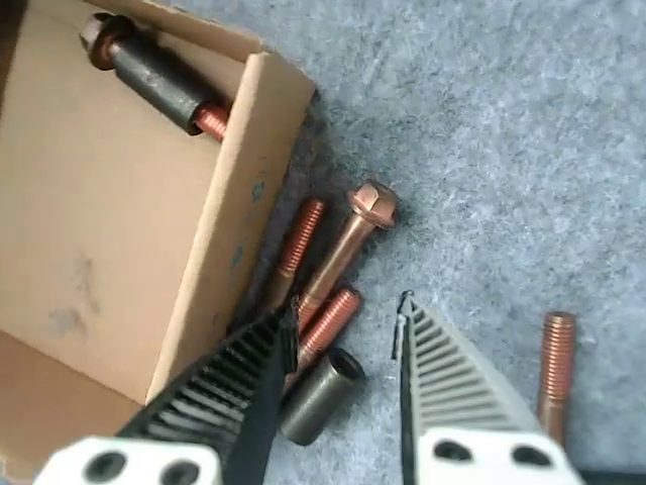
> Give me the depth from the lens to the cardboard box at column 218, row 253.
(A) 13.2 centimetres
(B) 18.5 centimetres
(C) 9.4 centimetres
(A) 13.2 centimetres
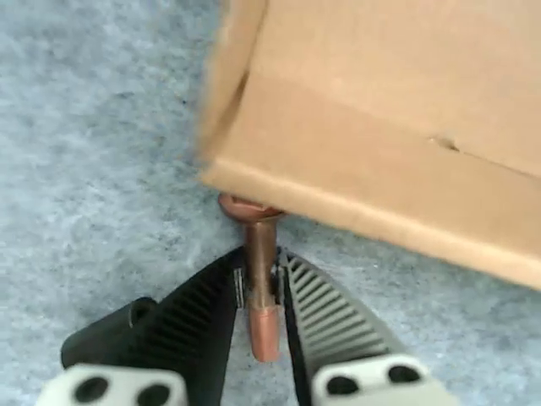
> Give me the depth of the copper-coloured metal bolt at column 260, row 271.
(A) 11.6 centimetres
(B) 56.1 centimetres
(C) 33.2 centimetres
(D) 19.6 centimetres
(A) 11.6 centimetres
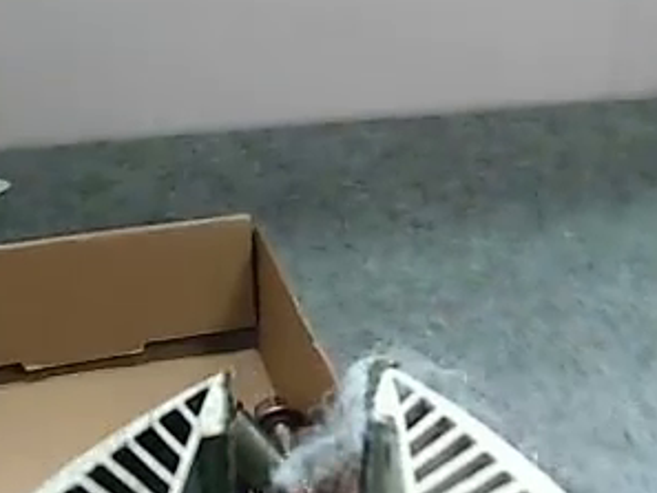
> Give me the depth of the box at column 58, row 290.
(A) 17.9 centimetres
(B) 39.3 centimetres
(B) 39.3 centimetres
